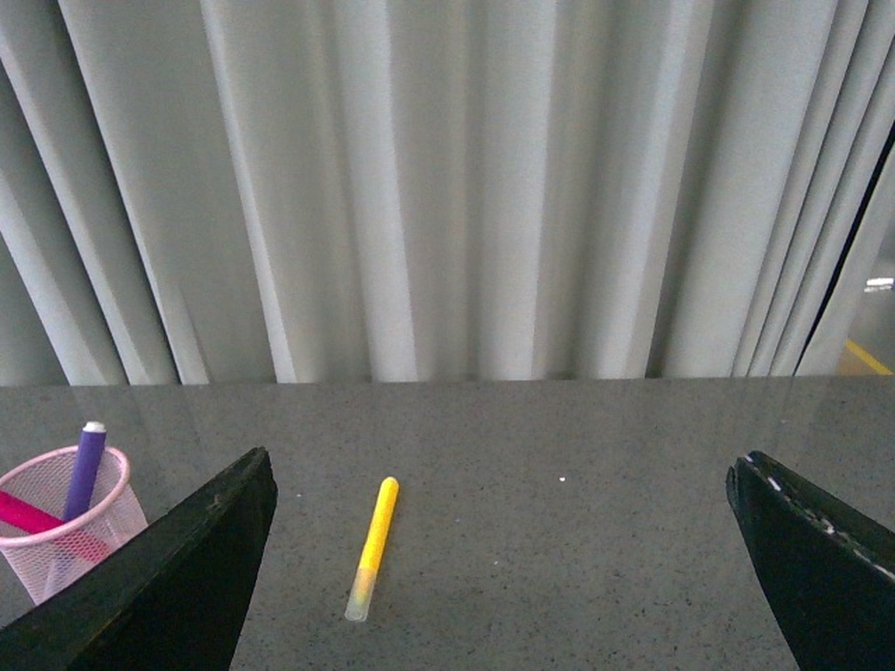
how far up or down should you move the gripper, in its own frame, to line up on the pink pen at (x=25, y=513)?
Down: 20.8 cm
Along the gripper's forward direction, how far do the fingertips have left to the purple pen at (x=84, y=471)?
Roughly 22.0 cm
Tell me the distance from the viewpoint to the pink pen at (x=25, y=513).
Roughly 36.0 cm
